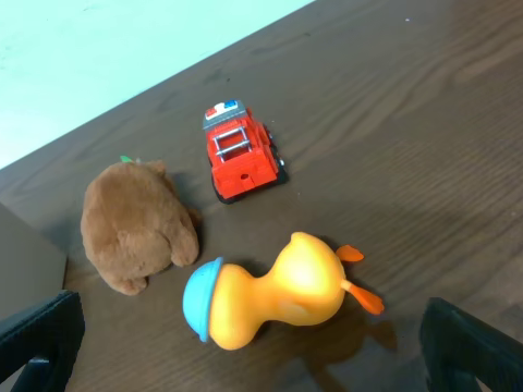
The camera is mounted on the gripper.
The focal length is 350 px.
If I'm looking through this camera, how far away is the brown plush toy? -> 26.1 cm
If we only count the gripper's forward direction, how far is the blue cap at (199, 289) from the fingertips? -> 10.2 cm
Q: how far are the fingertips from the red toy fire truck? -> 19.7 cm
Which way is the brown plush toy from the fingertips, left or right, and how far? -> left: 8.2 cm
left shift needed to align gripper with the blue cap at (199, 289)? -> yep
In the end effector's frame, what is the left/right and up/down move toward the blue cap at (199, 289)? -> left: 2.9 cm; down: 7.2 cm
